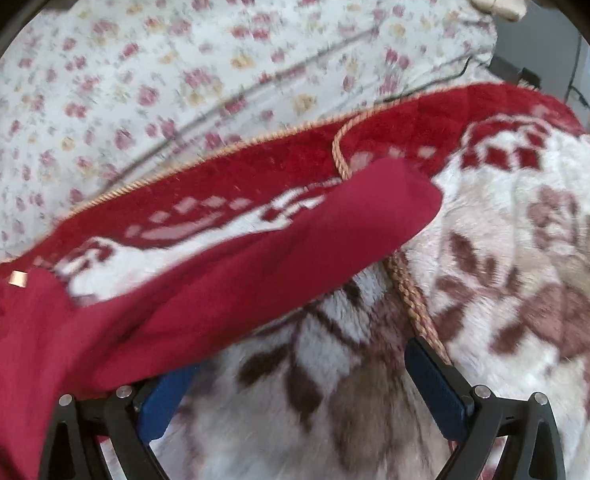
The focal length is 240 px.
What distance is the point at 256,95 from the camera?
24.6cm

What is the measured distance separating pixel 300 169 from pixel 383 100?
16.4 centimetres

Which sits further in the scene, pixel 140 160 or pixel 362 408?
pixel 140 160

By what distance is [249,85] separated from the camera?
0.239 meters

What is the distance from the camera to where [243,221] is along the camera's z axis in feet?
0.641

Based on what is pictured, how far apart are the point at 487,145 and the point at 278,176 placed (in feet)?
0.658

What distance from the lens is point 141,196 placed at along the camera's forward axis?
24.6 centimetres

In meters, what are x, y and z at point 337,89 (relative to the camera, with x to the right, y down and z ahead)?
(0.050, -0.187, 0.257)

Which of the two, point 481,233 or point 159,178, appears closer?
point 481,233

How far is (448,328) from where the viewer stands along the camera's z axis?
0.115 meters

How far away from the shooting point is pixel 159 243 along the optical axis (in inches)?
7.21

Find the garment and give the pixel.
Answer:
(217, 274)

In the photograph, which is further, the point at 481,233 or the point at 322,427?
the point at 481,233

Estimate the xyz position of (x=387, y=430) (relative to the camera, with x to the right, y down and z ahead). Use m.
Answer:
(0.046, 0.092, 0.086)

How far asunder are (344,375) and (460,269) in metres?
0.098

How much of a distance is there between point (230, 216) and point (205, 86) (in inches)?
6.76

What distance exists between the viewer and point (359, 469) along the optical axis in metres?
0.074

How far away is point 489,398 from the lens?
0.048 m
